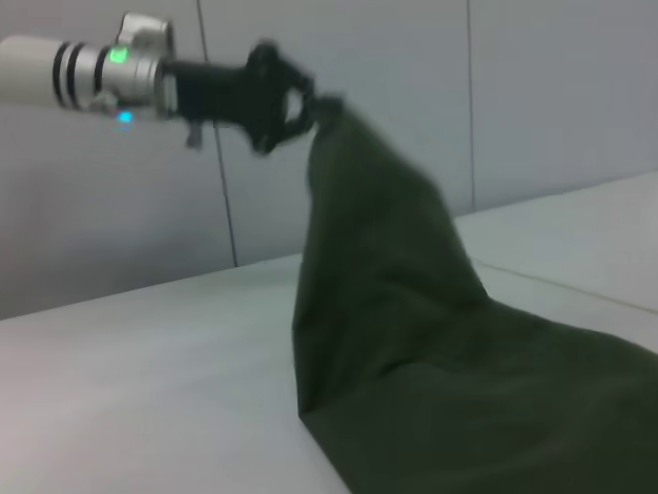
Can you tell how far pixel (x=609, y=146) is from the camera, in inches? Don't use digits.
forty-three inches

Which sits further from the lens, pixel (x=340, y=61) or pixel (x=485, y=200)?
pixel (x=485, y=200)

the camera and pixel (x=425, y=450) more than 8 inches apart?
yep

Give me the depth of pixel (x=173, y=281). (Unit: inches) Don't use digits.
thirty-one inches

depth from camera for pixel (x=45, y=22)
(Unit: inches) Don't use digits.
twenty-eight inches

